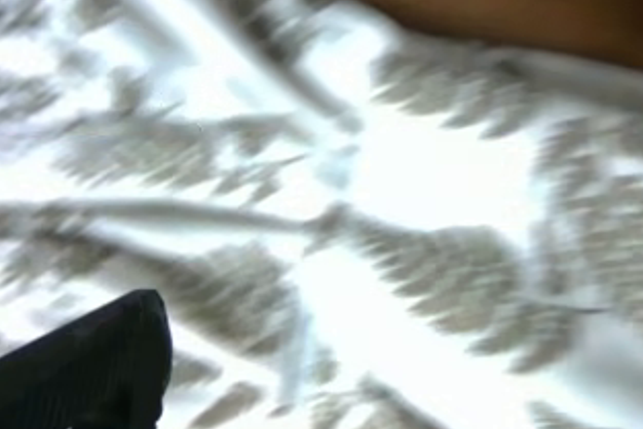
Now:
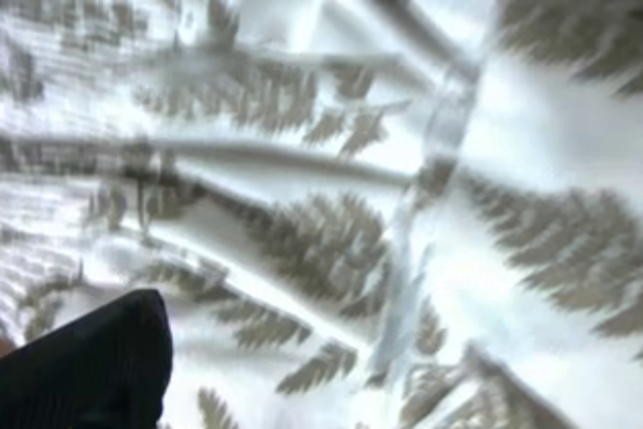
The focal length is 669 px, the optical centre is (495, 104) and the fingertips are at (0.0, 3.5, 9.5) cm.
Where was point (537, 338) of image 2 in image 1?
[422, 360]
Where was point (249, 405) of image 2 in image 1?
out of view
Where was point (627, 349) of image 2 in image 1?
[501, 365]
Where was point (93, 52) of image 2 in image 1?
[7, 125]
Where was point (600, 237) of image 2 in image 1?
[474, 266]
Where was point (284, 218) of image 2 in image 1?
[191, 268]
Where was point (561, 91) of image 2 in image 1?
[433, 138]
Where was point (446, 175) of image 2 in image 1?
[336, 219]
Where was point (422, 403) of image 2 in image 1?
[322, 428]
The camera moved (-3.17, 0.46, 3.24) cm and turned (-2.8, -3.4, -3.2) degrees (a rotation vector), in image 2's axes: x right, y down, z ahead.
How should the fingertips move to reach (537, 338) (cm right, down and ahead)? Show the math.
In image 1: (422, 360)
Lens distortion: small
Without the rotation = (422, 360) rotated by (2.8, 3.4, 3.2) degrees = (450, 319)
Shift in x = 450 − 537 = -87 px
Pixels from centre = 450 − 495 = -45 px
Depth = (focal length × move right − pixels from centre × move ahead) ÷ shift = (669 × (-3.17) − (-45) × 3.24) ÷ (-87) = (-2120.73 − (-145.8)) ÷ (-87) = -1974.93 ÷ (-87) = 22.7 cm
Right of the camera = (x − centre x) × depth ÷ focal length = (537 − 495) × 22.7 ÷ 669 = 1.4 cm
Down from the camera = (y − centre y) × depth ÷ focal length = (338 − 104) × 22.7 ÷ 669 = 7.9 cm
Offset = (right, down, depth) − fingertips = (1.4, 7.9, 22.7) − (0.0, 3.5, 9.5) = (1.4, 4.4, 13.2) cm
Between the fingers? no
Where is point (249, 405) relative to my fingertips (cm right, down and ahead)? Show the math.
In image 1: out of view, so can't triangulate
Depth ≈ 23.4 cm
Right of the camera ≈ -8.7 cm
Down from the camera ≈ 10.7 cm
Offset = (right, down, depth) − fingertips = (-8.7, 10.7, 23.4) − (0.0, 3.5, 9.5) = (-8.7, 7.2, 13.9) cm
Between the fingers? no
